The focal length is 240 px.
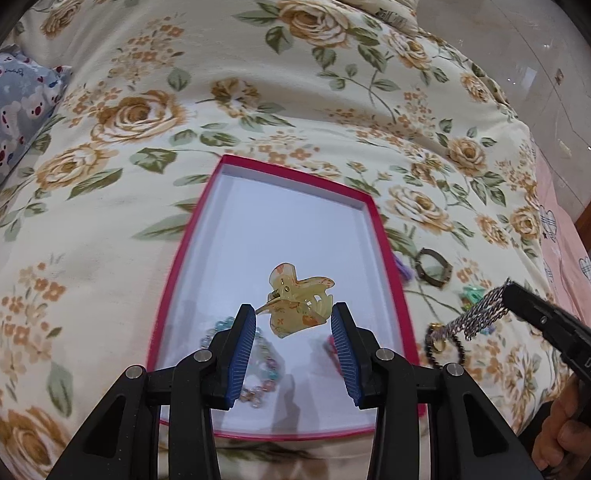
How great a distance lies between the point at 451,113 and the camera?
0.52 meters

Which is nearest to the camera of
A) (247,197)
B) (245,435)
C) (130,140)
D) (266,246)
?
(245,435)

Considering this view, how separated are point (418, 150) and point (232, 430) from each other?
2.202ft

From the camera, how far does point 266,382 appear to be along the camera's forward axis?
0.15 metres

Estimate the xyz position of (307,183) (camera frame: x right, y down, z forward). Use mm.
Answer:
(15, -76, 316)

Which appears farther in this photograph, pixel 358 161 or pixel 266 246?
pixel 358 161

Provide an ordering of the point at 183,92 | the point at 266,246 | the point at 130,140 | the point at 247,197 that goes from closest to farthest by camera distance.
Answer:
the point at 266,246, the point at 247,197, the point at 130,140, the point at 183,92

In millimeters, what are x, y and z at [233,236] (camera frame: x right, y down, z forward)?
(-62, -4, 238)

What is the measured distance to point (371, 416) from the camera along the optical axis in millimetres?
156

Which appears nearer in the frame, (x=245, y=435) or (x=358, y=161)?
(x=245, y=435)

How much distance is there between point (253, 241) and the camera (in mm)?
243

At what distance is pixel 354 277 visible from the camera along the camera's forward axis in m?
0.26

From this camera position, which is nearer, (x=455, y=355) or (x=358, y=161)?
(x=455, y=355)

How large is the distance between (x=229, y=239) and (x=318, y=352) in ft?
0.45

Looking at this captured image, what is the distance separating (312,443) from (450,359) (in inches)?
7.02

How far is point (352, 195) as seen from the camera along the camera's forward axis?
1.079 feet

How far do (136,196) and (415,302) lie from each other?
36.5cm

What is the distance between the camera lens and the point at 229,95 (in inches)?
15.32

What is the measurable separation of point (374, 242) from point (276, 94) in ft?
1.14

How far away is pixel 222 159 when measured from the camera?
10.91 inches

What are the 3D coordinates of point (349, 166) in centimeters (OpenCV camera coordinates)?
(9.7, -13.2, 40.7)

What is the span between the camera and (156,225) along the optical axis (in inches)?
8.67

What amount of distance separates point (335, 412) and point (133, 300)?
0.19 metres
